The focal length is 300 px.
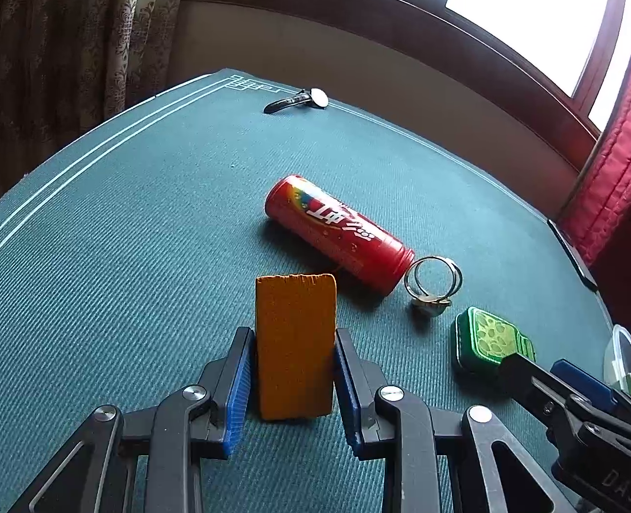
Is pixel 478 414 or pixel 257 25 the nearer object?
pixel 478 414

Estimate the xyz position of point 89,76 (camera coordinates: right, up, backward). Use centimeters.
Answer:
(-49.0, 40.5, -43.5)

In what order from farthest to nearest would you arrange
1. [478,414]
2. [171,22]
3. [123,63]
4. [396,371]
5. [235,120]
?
1. [171,22]
2. [123,63]
3. [235,120]
4. [396,371]
5. [478,414]

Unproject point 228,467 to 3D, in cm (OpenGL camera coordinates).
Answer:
(-3.1, -8.0, -9.0)

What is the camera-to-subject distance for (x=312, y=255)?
180 mm

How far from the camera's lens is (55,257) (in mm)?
118

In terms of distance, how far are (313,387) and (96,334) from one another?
0.317 feet

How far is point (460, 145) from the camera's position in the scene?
1.934 ft

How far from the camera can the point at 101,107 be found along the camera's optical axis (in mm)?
502

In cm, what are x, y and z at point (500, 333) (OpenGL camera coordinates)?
(11.6, -4.7, -15.9)

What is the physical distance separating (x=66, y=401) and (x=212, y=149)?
212 mm

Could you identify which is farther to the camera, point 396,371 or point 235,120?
point 235,120

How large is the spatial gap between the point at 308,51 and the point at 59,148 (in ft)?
2.247

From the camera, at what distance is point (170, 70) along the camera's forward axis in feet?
1.865

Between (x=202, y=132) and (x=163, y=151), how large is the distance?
0.166ft

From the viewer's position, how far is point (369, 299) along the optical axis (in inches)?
6.74

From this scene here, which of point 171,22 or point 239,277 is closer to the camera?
point 239,277

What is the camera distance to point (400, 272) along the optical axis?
159 millimetres

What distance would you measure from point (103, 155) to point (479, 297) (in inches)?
12.34

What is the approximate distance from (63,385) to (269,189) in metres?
0.180

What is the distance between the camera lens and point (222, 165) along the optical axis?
218 mm

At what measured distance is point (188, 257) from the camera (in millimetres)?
151

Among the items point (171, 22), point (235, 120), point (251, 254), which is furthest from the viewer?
point (171, 22)
